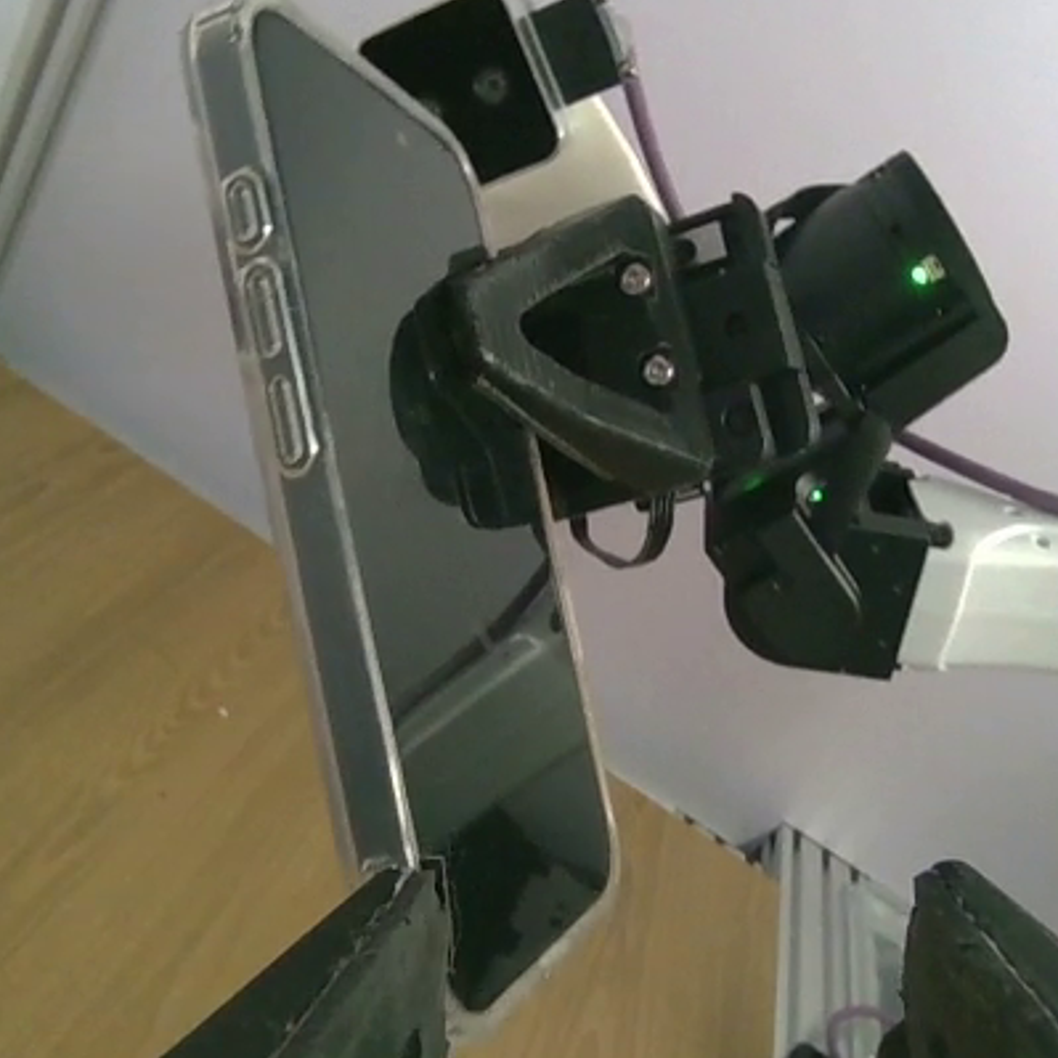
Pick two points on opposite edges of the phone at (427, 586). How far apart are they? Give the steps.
True size ≈ 14.4 cm
Edge pixels: (312, 28), (513, 999)
Size in pixels = √((513 - 312)² + (999 - 28)²) = 992 px
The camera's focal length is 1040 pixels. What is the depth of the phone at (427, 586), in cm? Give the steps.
Depth = focal length × true size / size in pixels = 1040 × 14.4 / 992 = 15.1 cm
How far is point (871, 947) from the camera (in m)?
0.785
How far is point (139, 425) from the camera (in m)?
0.757
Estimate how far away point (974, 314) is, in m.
0.305
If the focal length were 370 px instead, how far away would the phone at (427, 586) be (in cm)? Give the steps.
Depth = focal length × true size / size in pixels = 370 × 14.4 / 992 = 5.4 cm
